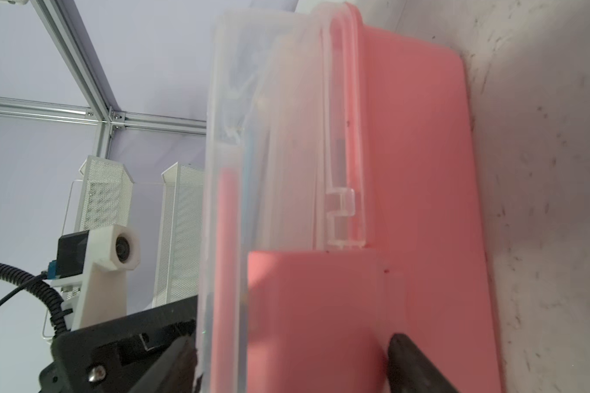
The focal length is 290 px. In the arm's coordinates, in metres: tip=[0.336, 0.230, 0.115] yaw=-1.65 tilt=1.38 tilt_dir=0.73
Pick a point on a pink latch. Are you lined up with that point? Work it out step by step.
Pink latch: at (309, 291)
Going straight down, the gripper lands at: (527, 339)
Error right in the image ≈ 0.018 m, after correcting for the viewing angle (in raw pixels, the point is left of the landing spot)
Error up in the image ≈ 0.018 m
Image right, in the arm's axes = (cos(yaw), sin(yaw)) = (cos(-1.65), sin(-1.65)) = (-0.079, -0.997)
Image up, in the arm's axes = (-sin(yaw), cos(yaw)) = (0.997, -0.079)
Move = error right × image right + error up × image up = 0.018 × (-0.079, -0.997) + 0.018 × (0.997, -0.079) = (0.017, -0.019) m
Goal = tip + move = (0.336, 0.230) + (0.017, -0.019) = (0.353, 0.211) m
Distance to move = √(0.017² + (-0.019)²) = 0.025 m
Lined up (within 0.02 m)? 0.025 ≥ 0.02, so no
